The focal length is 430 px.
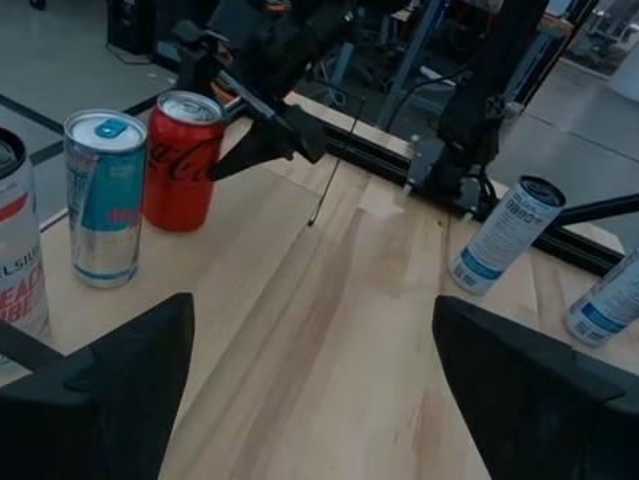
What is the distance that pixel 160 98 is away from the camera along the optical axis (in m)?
0.36

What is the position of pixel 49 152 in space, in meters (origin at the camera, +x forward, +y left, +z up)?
(1.785, 1.175, 0.381)

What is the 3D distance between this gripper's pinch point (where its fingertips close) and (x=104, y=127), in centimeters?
24.3

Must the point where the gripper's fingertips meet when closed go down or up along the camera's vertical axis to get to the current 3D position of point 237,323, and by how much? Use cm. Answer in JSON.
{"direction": "down", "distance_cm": 5.1}

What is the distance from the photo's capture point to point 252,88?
0.39 m

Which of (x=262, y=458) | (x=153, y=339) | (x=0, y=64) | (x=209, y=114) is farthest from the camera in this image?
(x=0, y=64)

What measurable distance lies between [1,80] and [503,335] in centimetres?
271.7

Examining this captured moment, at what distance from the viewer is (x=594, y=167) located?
143.14 inches

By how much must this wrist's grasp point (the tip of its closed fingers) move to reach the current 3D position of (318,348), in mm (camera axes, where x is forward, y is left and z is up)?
(322, 3, -89)

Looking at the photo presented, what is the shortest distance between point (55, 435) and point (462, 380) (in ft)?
0.26

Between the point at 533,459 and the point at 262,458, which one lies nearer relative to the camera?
the point at 533,459

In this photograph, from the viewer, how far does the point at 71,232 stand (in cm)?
31.1

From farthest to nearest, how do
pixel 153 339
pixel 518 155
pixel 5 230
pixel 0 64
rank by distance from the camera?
pixel 518 155 → pixel 0 64 → pixel 5 230 → pixel 153 339

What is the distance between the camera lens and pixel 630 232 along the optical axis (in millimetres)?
2799

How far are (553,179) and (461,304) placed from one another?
348.4 cm

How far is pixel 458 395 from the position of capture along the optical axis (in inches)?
3.90

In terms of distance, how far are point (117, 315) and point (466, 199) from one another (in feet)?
1.91

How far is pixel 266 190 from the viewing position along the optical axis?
0.52 meters

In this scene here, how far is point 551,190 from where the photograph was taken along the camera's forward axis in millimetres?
505

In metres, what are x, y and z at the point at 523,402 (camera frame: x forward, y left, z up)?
(0.078, -0.036, -0.028)

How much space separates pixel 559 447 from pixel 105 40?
136.92 inches

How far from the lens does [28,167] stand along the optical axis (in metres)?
0.20

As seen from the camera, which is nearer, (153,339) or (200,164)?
(153,339)

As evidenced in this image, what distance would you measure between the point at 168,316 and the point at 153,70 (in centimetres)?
309.1

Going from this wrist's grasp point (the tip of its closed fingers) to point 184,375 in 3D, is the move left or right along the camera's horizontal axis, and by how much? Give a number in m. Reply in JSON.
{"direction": "left", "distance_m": 0.032}

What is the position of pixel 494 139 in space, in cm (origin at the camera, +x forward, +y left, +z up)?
(66.5, -26.0, 15.0)

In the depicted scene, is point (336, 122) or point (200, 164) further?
point (336, 122)
